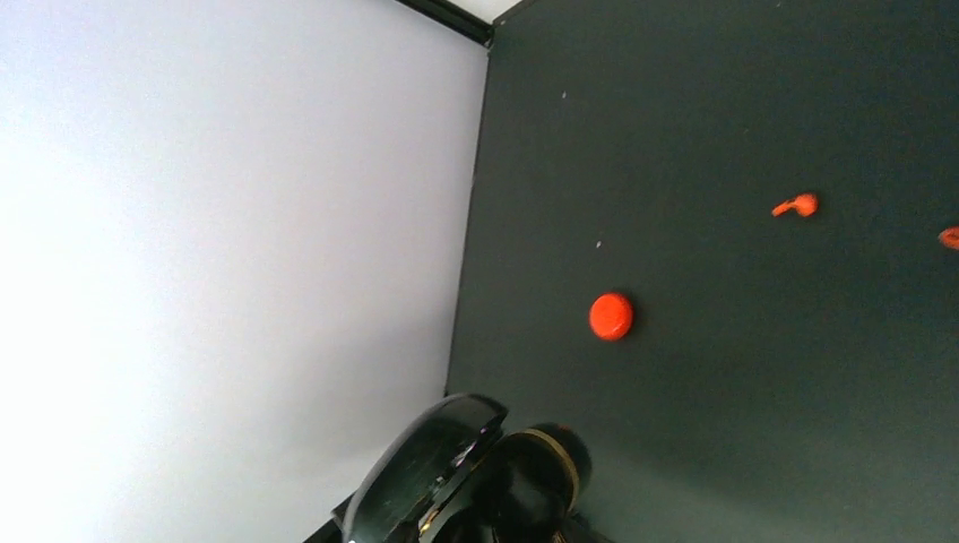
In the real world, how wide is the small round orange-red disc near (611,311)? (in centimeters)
Roughly 4.7 centimeters

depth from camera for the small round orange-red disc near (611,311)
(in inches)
Roughly 20.2 inches

